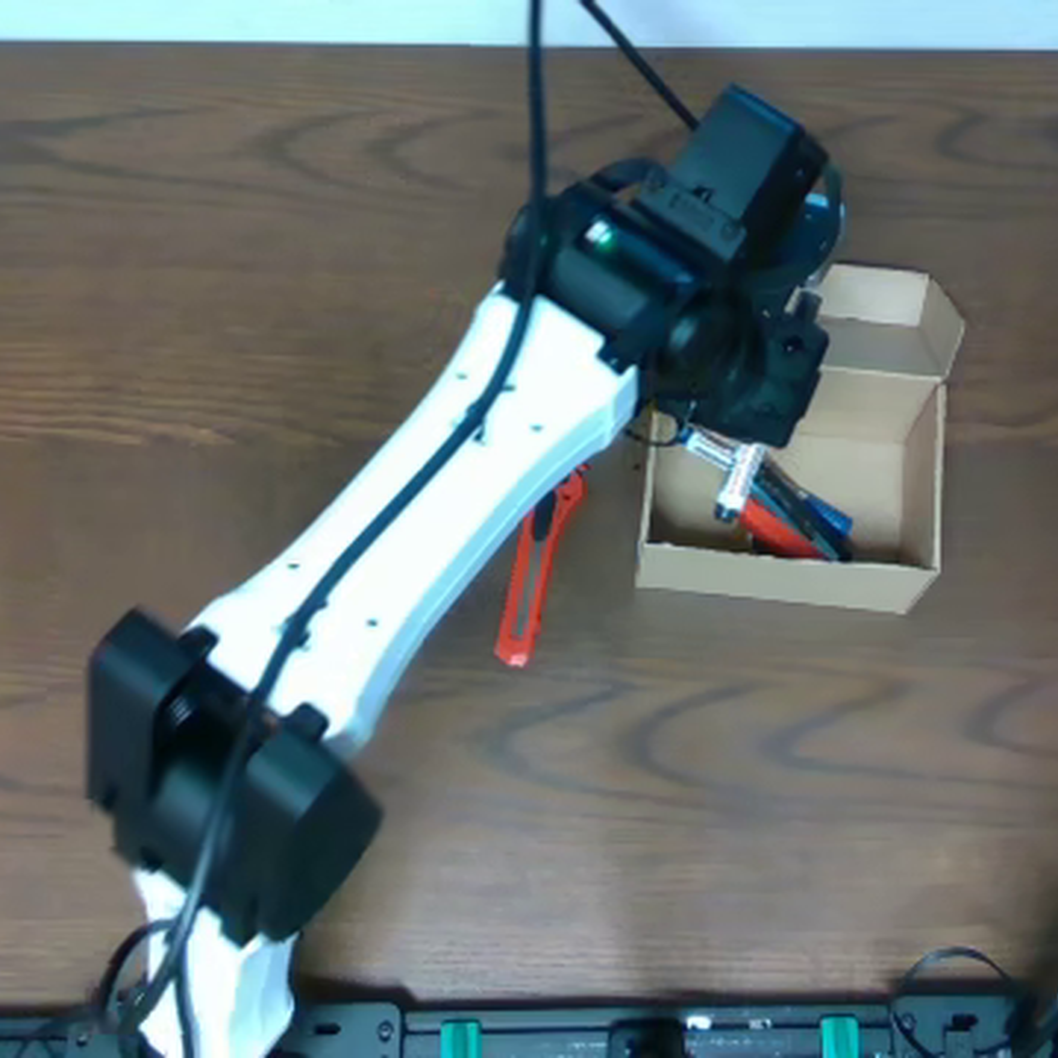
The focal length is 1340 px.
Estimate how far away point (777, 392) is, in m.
0.662
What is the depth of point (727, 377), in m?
0.633
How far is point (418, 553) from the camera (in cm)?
46.1
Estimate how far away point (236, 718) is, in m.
0.505
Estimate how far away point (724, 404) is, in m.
0.660
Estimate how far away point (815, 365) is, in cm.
65.6
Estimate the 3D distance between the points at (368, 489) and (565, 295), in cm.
10.3
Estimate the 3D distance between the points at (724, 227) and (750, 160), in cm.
2.9
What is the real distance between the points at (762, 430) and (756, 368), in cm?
3.1
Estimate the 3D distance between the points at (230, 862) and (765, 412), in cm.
33.4
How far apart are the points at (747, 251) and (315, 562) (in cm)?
23.9
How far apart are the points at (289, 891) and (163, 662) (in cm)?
9.3
